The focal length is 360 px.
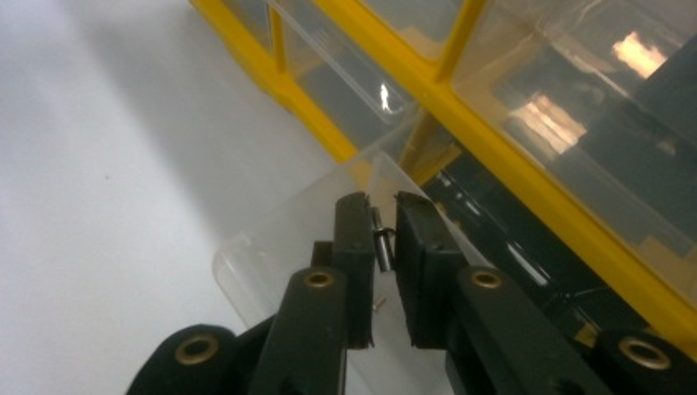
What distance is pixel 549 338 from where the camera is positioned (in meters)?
0.05

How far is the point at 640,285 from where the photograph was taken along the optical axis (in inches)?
4.37

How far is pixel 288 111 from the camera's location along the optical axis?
274 millimetres

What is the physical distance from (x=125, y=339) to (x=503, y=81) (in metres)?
0.22

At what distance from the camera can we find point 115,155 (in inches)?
9.60

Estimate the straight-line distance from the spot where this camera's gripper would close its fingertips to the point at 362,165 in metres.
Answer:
0.04

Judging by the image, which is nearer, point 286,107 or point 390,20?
point 390,20

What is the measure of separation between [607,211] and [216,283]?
196mm

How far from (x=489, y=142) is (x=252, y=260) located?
3.78 inches

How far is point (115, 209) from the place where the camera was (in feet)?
0.74

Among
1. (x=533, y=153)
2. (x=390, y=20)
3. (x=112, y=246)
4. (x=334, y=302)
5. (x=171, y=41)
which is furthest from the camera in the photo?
(x=171, y=41)

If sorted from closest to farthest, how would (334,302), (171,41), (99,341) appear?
1. (334,302)
2. (99,341)
3. (171,41)

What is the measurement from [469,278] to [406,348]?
15.6 centimetres

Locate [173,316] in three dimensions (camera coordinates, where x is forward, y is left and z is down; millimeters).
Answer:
(203, 100, 68)

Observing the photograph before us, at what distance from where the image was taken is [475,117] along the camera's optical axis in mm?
135

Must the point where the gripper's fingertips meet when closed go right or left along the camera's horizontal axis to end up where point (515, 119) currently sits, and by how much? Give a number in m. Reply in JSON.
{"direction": "right", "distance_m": 0.050}

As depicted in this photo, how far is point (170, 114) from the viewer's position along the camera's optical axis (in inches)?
10.35

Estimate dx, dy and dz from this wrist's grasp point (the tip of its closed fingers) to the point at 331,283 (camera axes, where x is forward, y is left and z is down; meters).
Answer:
(-0.045, 0.012, 0.010)

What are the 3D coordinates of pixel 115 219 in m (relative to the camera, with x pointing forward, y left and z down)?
(0.225, 0.147, 0.014)

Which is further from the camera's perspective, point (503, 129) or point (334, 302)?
point (503, 129)

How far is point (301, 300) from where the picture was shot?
6.4cm

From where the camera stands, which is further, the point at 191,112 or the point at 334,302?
the point at 191,112

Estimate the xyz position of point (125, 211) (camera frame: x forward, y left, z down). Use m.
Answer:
(0.227, 0.142, 0.009)

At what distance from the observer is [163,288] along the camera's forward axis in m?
0.21

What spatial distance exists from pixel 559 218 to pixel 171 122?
251 millimetres

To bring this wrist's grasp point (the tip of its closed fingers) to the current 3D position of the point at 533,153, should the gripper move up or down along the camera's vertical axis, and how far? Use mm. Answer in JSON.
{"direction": "up", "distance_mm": 22}

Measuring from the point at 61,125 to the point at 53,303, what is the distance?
0.414 ft
